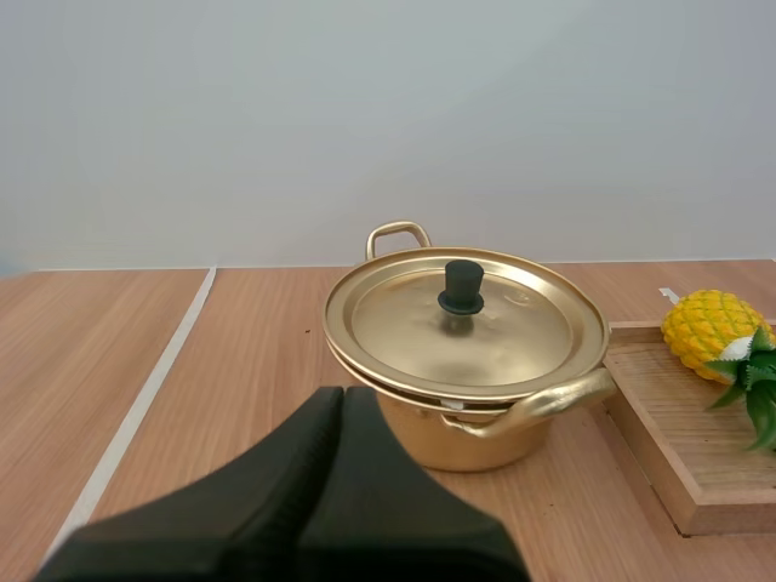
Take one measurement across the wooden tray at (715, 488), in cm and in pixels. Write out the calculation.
True span ≈ 15.7 cm
Edges: (626, 324), (751, 532)
Apparent span = √((751 − 626)² + (532 − 324)²) = 243 px
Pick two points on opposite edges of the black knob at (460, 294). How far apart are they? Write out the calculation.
True span ≈ 3.3 cm
Edges: (460, 260), (460, 314)
Apparent span = 314 − 260 = 54 px
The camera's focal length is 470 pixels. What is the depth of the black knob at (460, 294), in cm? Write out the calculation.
Depth = focal length × true span ÷ apparent span = 470 × 3.3 ÷ 54 = 28.7 cm
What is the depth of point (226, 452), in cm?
28.4
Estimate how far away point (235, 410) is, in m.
0.316
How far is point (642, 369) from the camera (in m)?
0.343
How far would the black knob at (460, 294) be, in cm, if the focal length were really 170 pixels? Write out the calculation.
Depth = focal length × true span ÷ apparent span = 170 × 3.3 ÷ 54 = 10.4 cm
